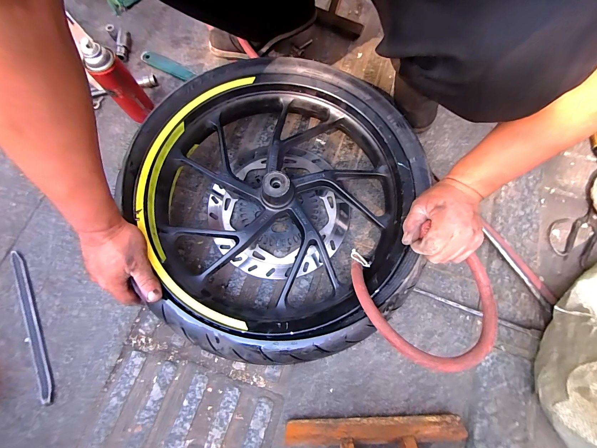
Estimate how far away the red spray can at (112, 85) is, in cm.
52.9
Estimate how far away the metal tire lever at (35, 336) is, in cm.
47.3
